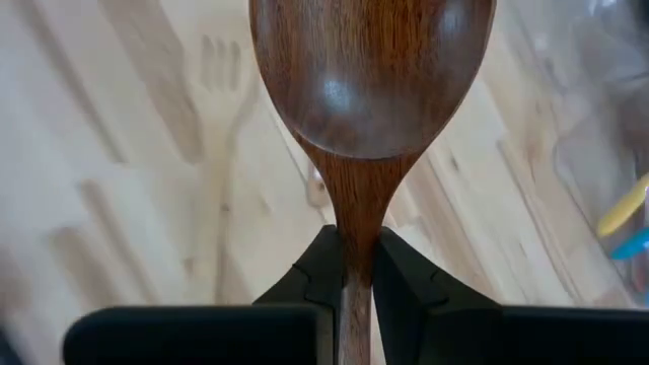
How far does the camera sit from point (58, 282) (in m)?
0.278

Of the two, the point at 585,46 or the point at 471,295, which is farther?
the point at 585,46

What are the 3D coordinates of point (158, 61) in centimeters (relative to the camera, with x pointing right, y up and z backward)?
(-14.9, 11.0, -29.3)

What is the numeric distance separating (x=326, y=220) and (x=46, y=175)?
0.245 metres

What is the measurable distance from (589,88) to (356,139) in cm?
41.8

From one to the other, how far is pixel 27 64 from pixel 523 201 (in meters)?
0.487

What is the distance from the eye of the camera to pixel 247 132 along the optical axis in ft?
1.004

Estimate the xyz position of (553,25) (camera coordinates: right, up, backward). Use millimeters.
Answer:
(253, 176, -362)

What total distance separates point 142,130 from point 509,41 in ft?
1.251

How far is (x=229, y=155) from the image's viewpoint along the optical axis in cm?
30.3

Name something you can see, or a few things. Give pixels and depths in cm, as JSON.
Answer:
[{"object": "dark brown wooden spoon", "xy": [370, 71], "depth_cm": 7.9}]

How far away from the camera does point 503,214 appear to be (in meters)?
0.350

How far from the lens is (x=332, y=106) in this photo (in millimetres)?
82

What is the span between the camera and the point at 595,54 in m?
0.370

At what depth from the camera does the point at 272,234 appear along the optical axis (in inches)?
12.17

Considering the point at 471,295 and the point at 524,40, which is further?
the point at 524,40

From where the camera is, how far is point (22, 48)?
275 mm

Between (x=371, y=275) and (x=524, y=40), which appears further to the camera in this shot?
(x=524, y=40)
